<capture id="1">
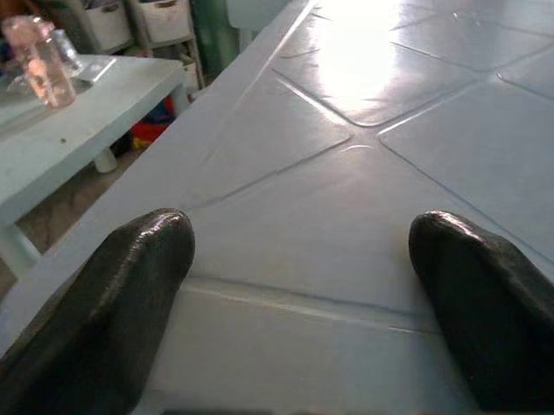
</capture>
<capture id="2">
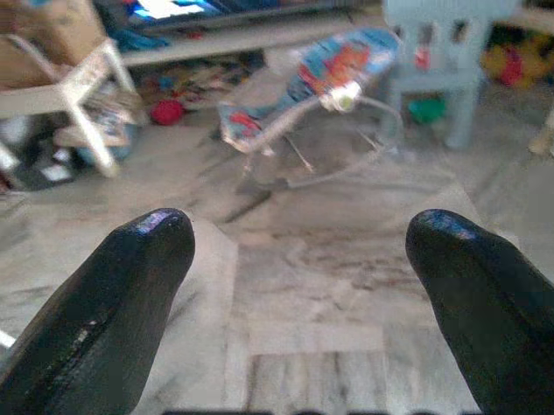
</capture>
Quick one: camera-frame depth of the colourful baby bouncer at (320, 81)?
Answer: Around 48.5 inches.
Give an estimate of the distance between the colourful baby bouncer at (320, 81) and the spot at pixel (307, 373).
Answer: It comes to 36.5 inches.
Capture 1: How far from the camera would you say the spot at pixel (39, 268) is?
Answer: I'd estimate 4.2 inches.
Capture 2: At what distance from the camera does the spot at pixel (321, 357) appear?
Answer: The depth is 31.5 inches.
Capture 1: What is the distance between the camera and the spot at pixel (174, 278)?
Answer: The spot at pixel (174, 278) sits about 3.6 inches away.
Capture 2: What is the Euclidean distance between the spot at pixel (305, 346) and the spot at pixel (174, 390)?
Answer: They're about 12.3 inches apart.
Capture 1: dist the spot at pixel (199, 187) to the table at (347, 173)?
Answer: Somewhere around 2.2 inches.
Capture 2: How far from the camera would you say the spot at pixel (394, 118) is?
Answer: Looks like 44.6 inches.
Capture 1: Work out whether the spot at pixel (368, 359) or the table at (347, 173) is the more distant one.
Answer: Farther: the table at (347, 173)
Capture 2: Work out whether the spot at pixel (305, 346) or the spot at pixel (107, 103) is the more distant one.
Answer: The spot at pixel (107, 103), I'd say.
